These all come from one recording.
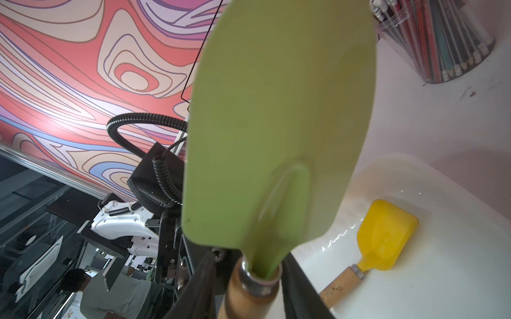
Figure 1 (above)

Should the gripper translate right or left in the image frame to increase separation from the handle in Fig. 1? Left
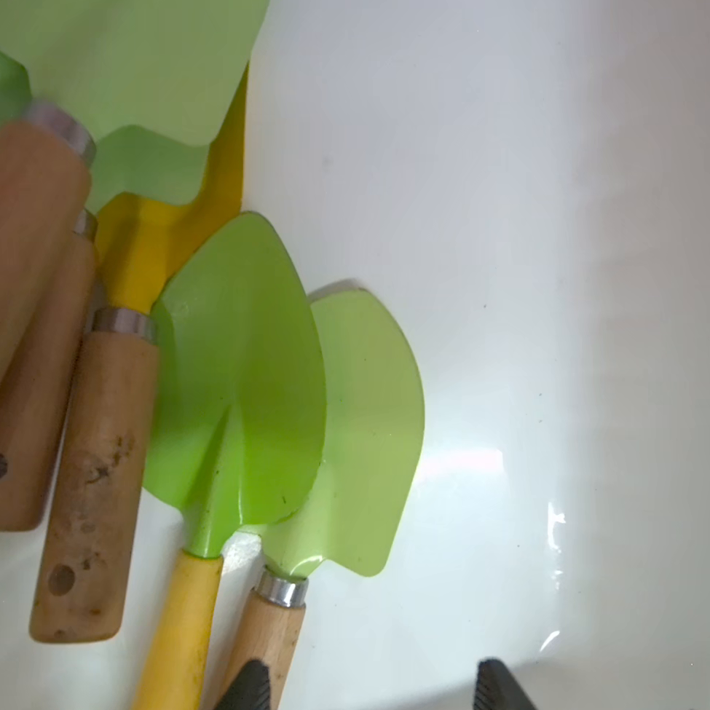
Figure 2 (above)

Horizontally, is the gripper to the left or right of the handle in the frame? Right
